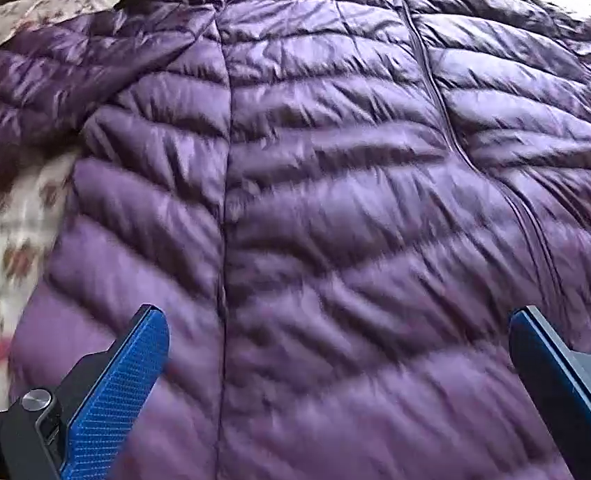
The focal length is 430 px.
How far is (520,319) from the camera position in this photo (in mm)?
101

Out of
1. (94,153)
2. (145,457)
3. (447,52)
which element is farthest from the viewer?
(447,52)

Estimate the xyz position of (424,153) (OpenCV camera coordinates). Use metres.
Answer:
(0.067, -0.045, 0.216)

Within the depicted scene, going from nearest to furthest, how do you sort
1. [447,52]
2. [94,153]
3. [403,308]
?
1. [403,308]
2. [94,153]
3. [447,52]

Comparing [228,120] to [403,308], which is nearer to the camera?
[403,308]

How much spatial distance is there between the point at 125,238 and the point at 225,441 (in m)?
0.099

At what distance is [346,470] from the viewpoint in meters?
0.131

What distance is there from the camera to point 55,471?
0.056 meters

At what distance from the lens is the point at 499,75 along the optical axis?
289 mm

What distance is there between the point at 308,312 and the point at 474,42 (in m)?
0.282

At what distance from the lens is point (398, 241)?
0.596 ft

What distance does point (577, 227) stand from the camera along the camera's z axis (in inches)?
7.57

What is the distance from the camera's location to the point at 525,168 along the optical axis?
21.6cm

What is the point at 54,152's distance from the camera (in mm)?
242

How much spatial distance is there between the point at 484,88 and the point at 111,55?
269 mm

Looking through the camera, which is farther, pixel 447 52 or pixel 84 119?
pixel 447 52

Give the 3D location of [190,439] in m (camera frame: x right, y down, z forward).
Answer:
(-0.038, 0.071, 0.139)

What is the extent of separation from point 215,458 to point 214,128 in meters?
0.167

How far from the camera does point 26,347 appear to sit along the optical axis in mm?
145

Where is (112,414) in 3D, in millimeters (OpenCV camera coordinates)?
(-41, 39, 85)

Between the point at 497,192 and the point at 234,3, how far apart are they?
0.828 ft

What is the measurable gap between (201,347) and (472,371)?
0.104m

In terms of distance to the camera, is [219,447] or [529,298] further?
[529,298]
